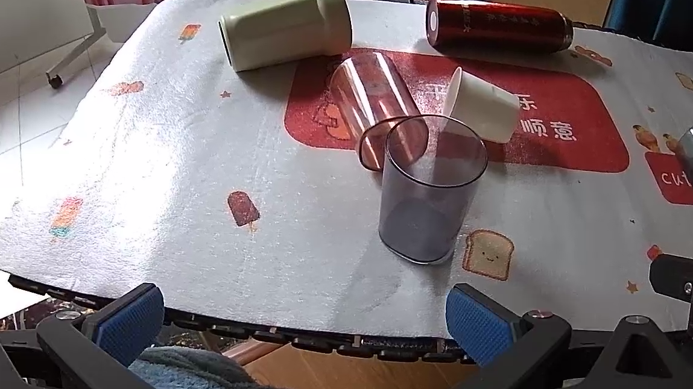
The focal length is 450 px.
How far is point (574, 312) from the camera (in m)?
0.292
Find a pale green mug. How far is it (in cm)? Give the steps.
Location: (286, 33)
Opposite edges: (222, 37), (349, 14)
Apparent span = √((349 - 222)² + (37 - 14)²) = 129 px
Physical span ≈ 13.6 cm
Depth = focal length × physical span / apparent span = 450 × 13.6 / 129 = 47.4 cm
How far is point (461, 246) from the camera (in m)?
0.337
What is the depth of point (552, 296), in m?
0.302
